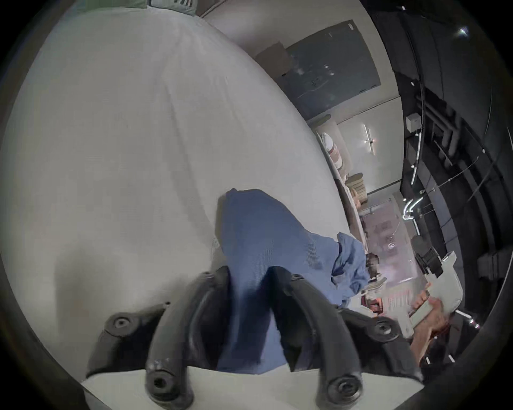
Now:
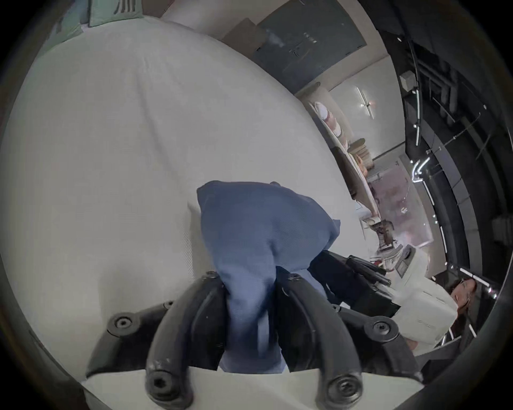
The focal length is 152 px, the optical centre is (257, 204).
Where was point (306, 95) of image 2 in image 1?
[314, 126]
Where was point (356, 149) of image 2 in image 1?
[353, 183]
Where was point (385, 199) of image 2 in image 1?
[374, 233]
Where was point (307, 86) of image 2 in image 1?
[318, 117]
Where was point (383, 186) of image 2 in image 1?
[374, 220]
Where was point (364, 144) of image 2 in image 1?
[362, 178]
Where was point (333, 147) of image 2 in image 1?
[334, 178]
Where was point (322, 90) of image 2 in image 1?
[331, 123]
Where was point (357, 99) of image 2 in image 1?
[362, 135]
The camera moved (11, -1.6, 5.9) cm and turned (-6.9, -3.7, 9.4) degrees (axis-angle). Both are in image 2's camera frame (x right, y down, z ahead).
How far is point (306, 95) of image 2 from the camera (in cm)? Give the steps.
Match in image 1: (314, 126)
Lens distortion: too large to triangulate
Depth by eye ≈ 231.3 cm
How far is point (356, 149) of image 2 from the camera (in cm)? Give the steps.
Match in image 1: (353, 183)
Lens distortion: too large to triangulate
Depth by eye ≈ 370.4 cm
